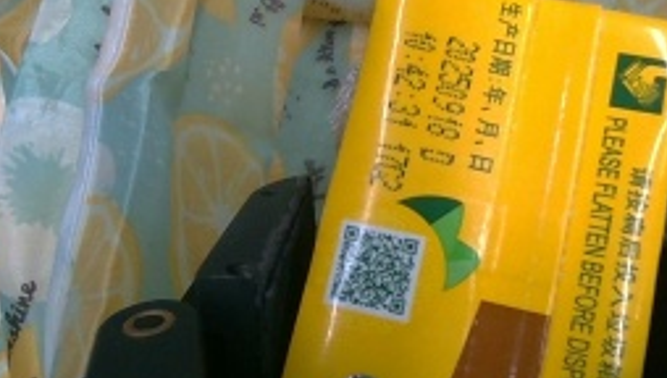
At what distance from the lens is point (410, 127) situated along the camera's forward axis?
6.9cm

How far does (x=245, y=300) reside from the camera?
0.222 ft

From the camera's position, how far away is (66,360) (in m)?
0.101

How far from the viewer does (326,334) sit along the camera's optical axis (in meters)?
0.061

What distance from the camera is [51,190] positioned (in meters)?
0.138

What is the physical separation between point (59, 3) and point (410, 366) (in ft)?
0.434

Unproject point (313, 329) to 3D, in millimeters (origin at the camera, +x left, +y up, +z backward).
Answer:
(2, -15, -60)

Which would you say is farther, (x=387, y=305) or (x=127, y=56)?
(x=127, y=56)

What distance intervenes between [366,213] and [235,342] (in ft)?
0.070

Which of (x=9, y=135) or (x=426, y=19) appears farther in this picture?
(x=9, y=135)

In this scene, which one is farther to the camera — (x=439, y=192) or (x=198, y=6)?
(x=198, y=6)

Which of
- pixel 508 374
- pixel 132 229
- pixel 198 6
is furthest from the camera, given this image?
pixel 198 6

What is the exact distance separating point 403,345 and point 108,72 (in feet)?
0.250

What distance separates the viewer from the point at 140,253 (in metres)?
0.107

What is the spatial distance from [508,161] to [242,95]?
9.6 cm

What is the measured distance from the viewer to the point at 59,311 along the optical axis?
106mm

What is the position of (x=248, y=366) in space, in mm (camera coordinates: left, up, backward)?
(10, -21, -68)

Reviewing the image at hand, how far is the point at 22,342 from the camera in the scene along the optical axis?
0.128 m

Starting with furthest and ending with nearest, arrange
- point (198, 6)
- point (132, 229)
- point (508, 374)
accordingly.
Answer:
point (198, 6) > point (132, 229) > point (508, 374)

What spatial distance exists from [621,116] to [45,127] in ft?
0.419

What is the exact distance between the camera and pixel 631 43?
66 mm

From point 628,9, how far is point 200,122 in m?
0.109

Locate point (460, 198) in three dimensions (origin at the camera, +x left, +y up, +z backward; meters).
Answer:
(-0.015, -0.001, -0.066)
